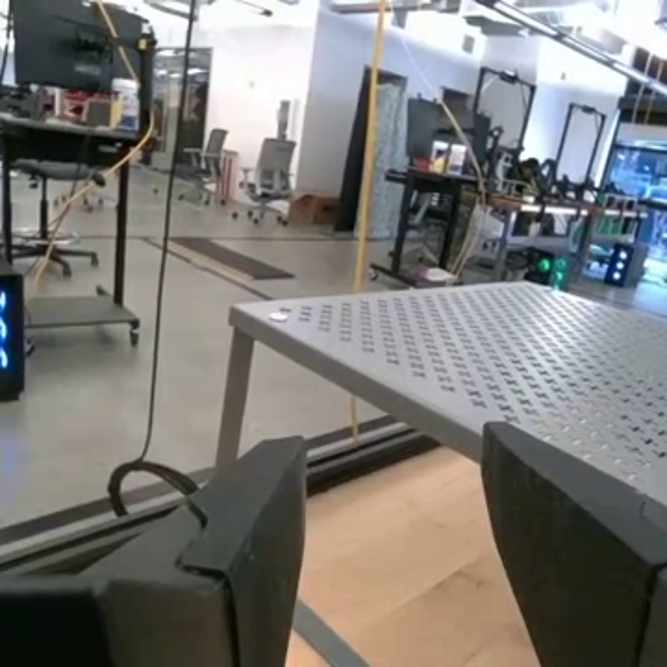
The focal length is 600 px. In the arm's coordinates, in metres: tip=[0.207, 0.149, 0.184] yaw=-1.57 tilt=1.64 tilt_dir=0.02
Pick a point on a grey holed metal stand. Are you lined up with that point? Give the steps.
Grey holed metal stand: at (549, 362)
Going straight down, the gripper lands at: (351, 616)
Offset right in the image ≈ 0.109 m
Offset up in the image ≈ 0.202 m
Image right, in the arm's axes = (cos(yaw), sin(yaw)) = (cos(-1.57), sin(-1.57)) = (0.001, -1.000)
Image up, in the arm's axes = (-sin(yaw), cos(yaw)) = (1.000, 0.001)
Move = offset right × image right + offset up × image up = 0.109 × (0.001, -1.000) + 0.202 × (1.000, 0.001) = (0.202, -0.109) m
Goal = tip + move = (0.207, 0.149) + (0.202, -0.109) = (0.409, 0.040) m
Length of the move = √(0.202² + (-0.109)²) = 0.230 m
Lined up (within 0.02 m)? 0.230 ≥ 0.02, so no
